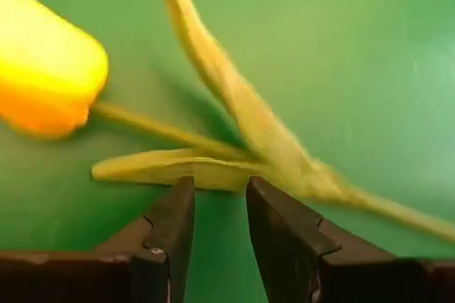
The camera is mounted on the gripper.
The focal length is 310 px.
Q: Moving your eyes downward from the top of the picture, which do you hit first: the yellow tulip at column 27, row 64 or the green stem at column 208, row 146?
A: The yellow tulip
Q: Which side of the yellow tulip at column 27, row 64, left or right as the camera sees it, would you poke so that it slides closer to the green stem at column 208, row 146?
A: Left
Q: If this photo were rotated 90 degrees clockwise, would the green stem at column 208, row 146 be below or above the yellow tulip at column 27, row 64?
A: Below
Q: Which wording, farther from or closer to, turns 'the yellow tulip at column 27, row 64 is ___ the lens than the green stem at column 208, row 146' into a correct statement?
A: Closer to
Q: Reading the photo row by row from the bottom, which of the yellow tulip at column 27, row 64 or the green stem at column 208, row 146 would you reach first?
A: The green stem
